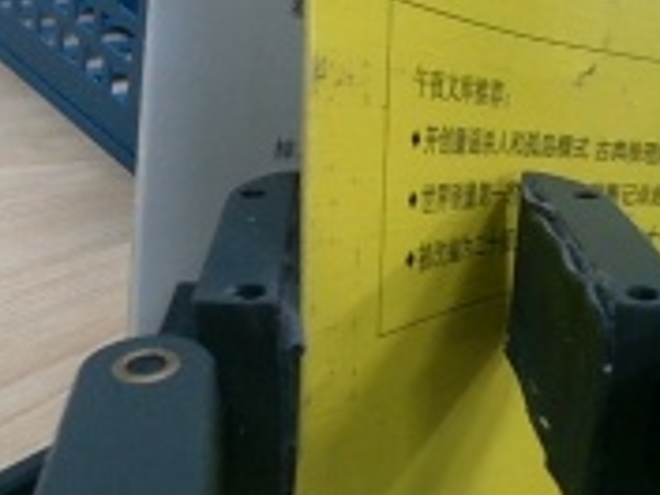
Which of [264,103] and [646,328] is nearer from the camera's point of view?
[646,328]

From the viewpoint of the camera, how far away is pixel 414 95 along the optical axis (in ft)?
0.357

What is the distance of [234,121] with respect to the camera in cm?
12.8

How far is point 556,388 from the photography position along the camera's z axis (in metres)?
0.091

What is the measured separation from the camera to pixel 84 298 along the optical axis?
26.2 centimetres

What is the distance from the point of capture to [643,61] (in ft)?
0.433

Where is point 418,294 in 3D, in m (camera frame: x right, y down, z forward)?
(0.012, 0.006, 0.108)

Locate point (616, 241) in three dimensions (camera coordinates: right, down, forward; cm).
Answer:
(3.2, -0.1, 8.8)

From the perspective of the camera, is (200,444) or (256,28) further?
(256,28)

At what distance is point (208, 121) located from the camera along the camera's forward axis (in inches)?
5.00

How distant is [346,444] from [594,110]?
0.217ft

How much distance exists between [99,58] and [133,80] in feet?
0.087

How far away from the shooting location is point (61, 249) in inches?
10.96

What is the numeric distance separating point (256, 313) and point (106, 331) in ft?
0.608

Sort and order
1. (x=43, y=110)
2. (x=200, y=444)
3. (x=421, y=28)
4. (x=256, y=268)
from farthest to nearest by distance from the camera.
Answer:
(x=43, y=110), (x=421, y=28), (x=256, y=268), (x=200, y=444)

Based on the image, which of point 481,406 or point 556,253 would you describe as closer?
point 556,253

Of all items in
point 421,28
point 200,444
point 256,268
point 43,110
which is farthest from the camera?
point 43,110

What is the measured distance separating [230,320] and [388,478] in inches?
1.96

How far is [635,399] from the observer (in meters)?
0.078

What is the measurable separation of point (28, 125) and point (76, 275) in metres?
0.097

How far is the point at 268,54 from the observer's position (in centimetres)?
12.5

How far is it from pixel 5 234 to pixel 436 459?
0.205 m

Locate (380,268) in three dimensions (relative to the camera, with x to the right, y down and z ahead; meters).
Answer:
(0.007, 0.003, 0.109)
